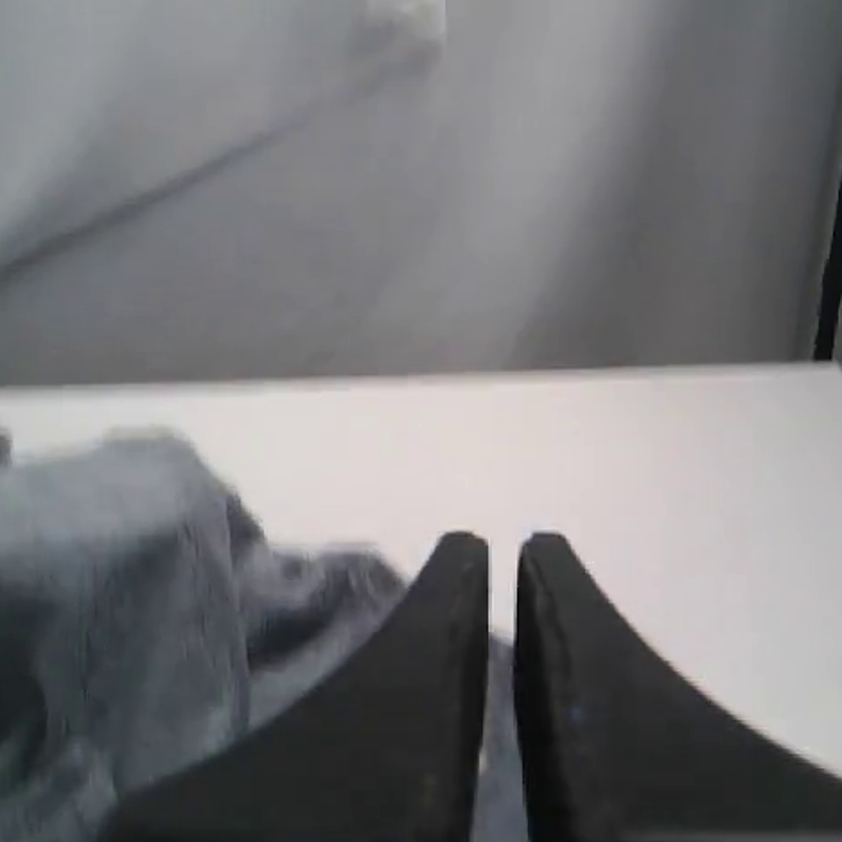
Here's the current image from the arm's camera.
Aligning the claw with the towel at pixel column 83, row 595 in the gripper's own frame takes 16.4 cm to the left and 12.7 cm down.
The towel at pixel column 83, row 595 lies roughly 29.5 cm from the fingertips.
